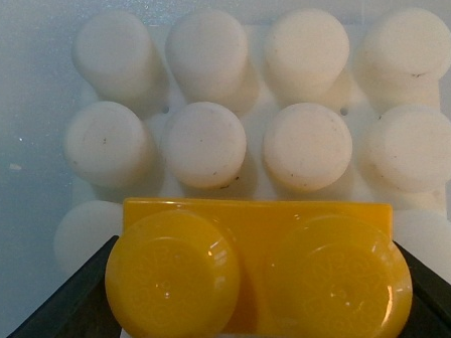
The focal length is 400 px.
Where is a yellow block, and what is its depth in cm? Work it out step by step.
Location: (309, 272)
Endpoints: (106, 273), (409, 283)
Span in the image = sqrt((409 - 106)^2 + (283 - 273)^2) = 303 px
True span: about 5.5 cm
Depth = focal length * true span / span in the image = 400 * 5.5 / 303 = 7.3 cm
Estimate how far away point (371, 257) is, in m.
0.069
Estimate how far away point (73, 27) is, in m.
0.164
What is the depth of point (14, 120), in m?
0.159
